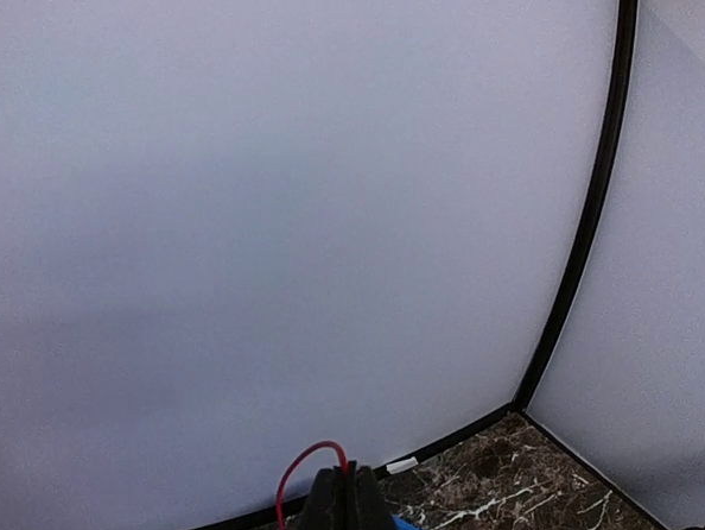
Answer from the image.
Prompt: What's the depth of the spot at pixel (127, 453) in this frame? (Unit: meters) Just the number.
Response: 0.398

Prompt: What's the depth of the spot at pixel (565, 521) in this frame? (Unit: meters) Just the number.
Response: 0.564

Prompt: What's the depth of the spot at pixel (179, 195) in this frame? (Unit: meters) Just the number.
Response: 0.329

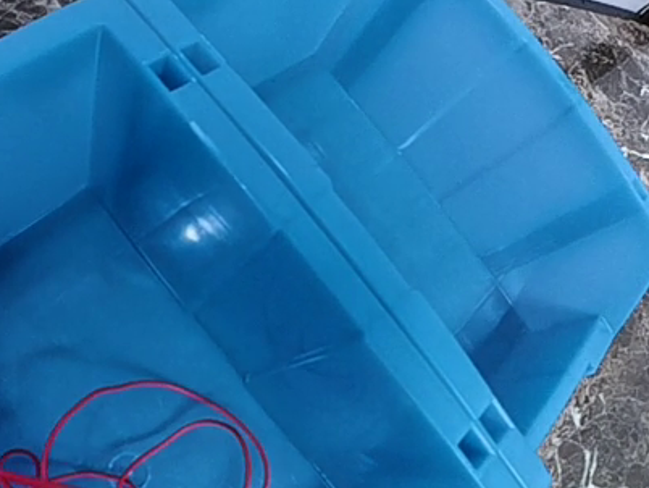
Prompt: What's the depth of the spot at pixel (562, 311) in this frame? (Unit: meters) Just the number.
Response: 0.287

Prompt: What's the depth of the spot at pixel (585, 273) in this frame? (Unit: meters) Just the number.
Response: 0.264

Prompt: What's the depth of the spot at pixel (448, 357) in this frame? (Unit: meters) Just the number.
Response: 0.151

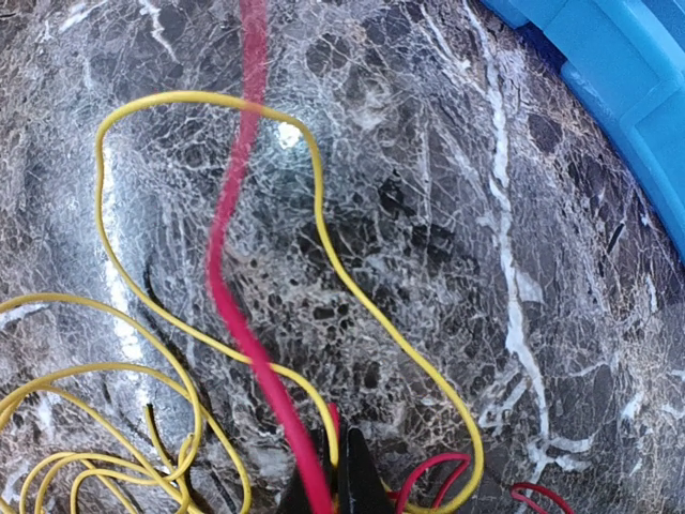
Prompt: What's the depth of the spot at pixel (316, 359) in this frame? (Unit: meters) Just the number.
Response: 0.100

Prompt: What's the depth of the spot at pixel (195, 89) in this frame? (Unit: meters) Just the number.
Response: 0.109

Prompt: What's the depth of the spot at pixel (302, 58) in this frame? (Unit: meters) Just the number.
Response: 0.113

